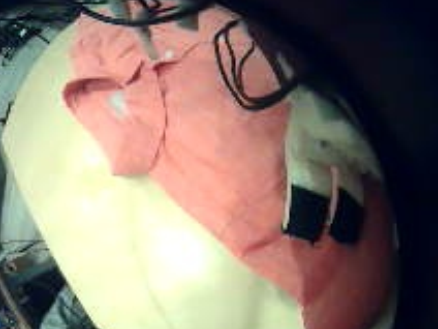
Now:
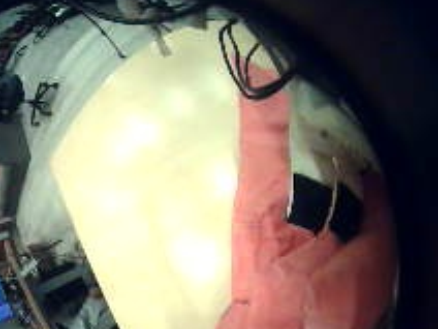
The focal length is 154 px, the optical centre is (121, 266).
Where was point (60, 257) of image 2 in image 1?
[43, 264]
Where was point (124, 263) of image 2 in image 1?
[39, 173]
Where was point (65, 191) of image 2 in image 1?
[9, 152]
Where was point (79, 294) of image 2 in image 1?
hidden
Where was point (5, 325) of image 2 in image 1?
out of view
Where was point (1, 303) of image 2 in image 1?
out of view
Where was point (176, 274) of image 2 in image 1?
[63, 149]
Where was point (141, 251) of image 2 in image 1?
[44, 153]
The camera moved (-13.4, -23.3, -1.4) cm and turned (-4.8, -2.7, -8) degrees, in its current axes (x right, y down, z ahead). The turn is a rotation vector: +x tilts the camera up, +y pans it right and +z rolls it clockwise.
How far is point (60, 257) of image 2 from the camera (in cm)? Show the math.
In image 1: (43, 264)
Lens distortion: too large to triangulate
Estimated depth ≈ 222.8 cm
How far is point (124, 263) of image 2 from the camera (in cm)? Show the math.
In image 1: (39, 173)
Lens distortion: too large to triangulate
Estimated depth ≈ 27.1 cm
